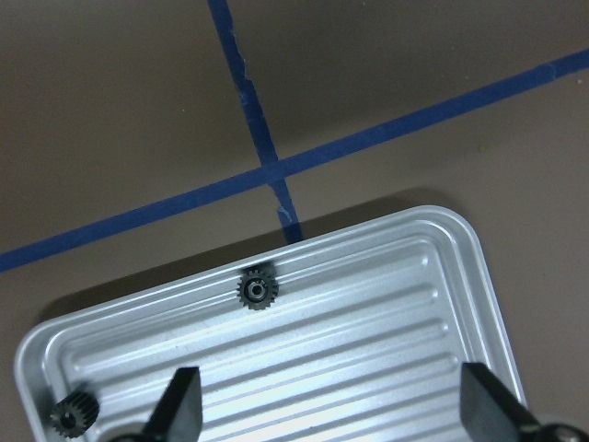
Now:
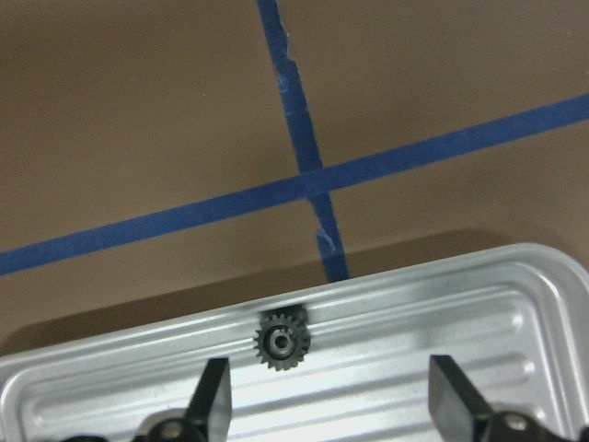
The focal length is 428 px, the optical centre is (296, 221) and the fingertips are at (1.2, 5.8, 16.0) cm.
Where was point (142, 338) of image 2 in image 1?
[151, 298]
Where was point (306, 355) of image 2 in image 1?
[276, 298]
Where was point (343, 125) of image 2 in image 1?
[291, 127]
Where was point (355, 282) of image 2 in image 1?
[307, 242]
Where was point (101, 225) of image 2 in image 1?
[111, 215]
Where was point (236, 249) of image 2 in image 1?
[217, 225]
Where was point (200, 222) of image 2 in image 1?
[189, 207]
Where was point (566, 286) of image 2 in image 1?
[456, 233]
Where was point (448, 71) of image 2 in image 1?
[365, 82]
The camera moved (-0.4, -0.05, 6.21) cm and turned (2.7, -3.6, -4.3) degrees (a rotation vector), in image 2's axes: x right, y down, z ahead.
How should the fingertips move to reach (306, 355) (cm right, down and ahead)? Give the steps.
Same point in image 1: (276, 298)
Lens distortion: small
Corrected for the turn = (276, 298) rotated by (-2.7, 3.6, 4.3) degrees = (296, 318)
Shift in y = 318 − 355 = -37 px
Pixels from centre = 318 − 221 = 97 px
Depth = (focal length × move down − pixels from centre × move ahead) ÷ shift = (428 × (-0.05) − 97 × 6.21) ÷ (-37) = (-21.4 − 602.37) ÷ (-37) = -623.77 ÷ (-37) = 16.9 cm
Right of the camera = (x − centre x) × depth ÷ focal length = (306 − 296) × 16.9 ÷ 428 = 0.4 cm
Down from the camera = (y − centre y) × depth ÷ focal length = (355 − 221) × 16.9 ÷ 428 = 5.3 cm
Offset = (right, down, depth) − fingertips = (0.4, 5.3, 16.9) − (1.2, 5.8, 16.0) = (-0.8, -0.5, 0.9) cm
Is that point where the fingertips would close? maybe
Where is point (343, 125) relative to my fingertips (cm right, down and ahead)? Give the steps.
Same point in image 1: (291, 127)
Lens distortion: small
Corrected for the turn = (291, 127) rotated by (-2.7, 3.6, 4.3) degrees = (324, 149)
Shift in y = 149 − 125 = 24 px
Pixels from centre = 149 − 221 = -72 px
Depth = (focal length × move down − pixels from centre × move ahead) ÷ shift = (428 × (-0.05) − (-72) × 6.21) ÷ 24 = (-21.4 − (-447.12)) ÷ 24 = 425.72 ÷ 24 = 17.7 cm
Right of the camera = (x − centre x) × depth ÷ focal length = (343 − 296) × 17.7 ÷ 428 = 1.9 cm
Down from the camera = (y − centre y) × depth ÷ focal length = (125 − 221) × 17.7 ÷ 428 = -4.0 cm
Offset = (right, down, depth) − fingertips = (1.9, -4.0, 17.7) − (1.2, 5.8, 16.0) = (0.7, -9.8, 1.7) cm
Is that point where the fingertips would close? no
